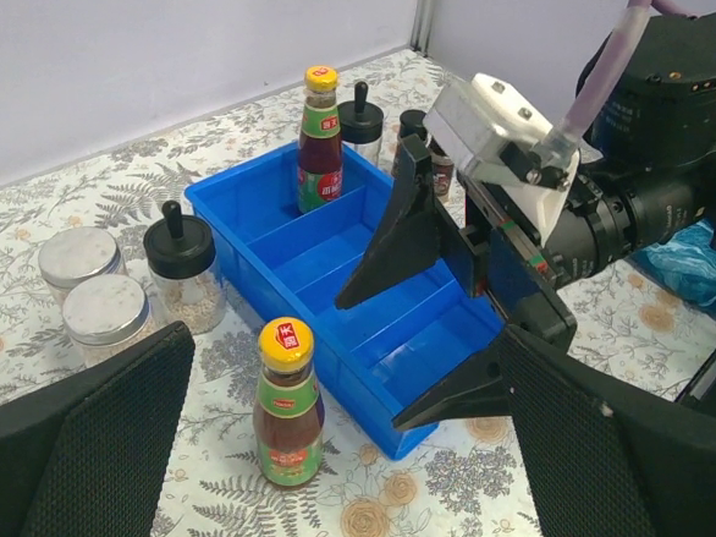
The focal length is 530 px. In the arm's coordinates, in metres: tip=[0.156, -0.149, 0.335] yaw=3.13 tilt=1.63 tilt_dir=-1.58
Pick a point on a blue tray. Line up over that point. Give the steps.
Blue tray: pixel (392, 343)
Going straight down, the gripper lands: below the image
Gap right in the image ≈ 0.059 m
Gap up in the image ≈ 0.212 m
Image right, in the arm's axes = (cos(yaw), sin(yaw)) = (cos(3.13), sin(3.13)) = (-1.000, 0.012)
Image up, in the arm's axes = (-sin(yaw), cos(yaw)) = (-0.012, -1.000)
Move = gap right * image right + gap up * image up = 0.059 * (-1.000, 0.012) + 0.212 * (-0.012, -1.000) = (-0.062, -0.211) m
New position = tip + move = (0.156, -0.149) + (-0.062, -0.211) = (0.094, -0.360) m
Distance to move = sqrt((-0.062)^2 + (-0.211)^2) = 0.220 m
Lined up to begin with (within 0.02 m)? 0.220 >= 0.02, so no
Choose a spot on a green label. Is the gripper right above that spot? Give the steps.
Green label: pixel (288, 465)
Going straight down, the gripper lands: below the image
Gap right in the image ≈ -0.031 m
Gap up in the image ≈ 0.072 m
Image right, in the arm's axes = (cos(yaw), sin(yaw)) = (cos(3.13), sin(3.13)) = (-1.000, 0.012)
Image up, in the arm's axes = (-sin(yaw), cos(yaw)) = (-0.012, -1.000)
Move = gap right * image right + gap up * image up = -0.031 * (-1.000, 0.012) + 0.072 * (-0.012, -1.000) = (0.030, -0.072) m
New position = tip + move = (0.156, -0.149) + (0.030, -0.072) = (0.186, -0.221) m
Distance to move = sqrt(0.030^2 + (-0.072)^2) = 0.078 m
Lined up (within 0.02 m)? 0.078 >= 0.02, so no
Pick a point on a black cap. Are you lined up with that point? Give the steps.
Black cap: pixel (177, 239)
Going straight down, the gripper lands: below the image
Gap right in the image ≈ -0.144 m
Gap up in the image ≈ 0.249 m
Image right, in the arm's axes = (cos(yaw), sin(yaw)) = (cos(3.13), sin(3.13)) = (-1.000, 0.012)
Image up, in the arm's axes = (-sin(yaw), cos(yaw)) = (-0.012, -1.000)
Move = gap right * image right + gap up * image up = -0.144 * (-1.000, 0.012) + 0.249 * (-0.012, -1.000) = (0.141, -0.251) m
New position = tip + move = (0.156, -0.149) + (0.141, -0.251) = (0.297, -0.400) m
Distance to move = sqrt(0.141^2 + (-0.251)^2) = 0.288 m
Lined up (within 0.02 m)? 0.288 >= 0.02, so no
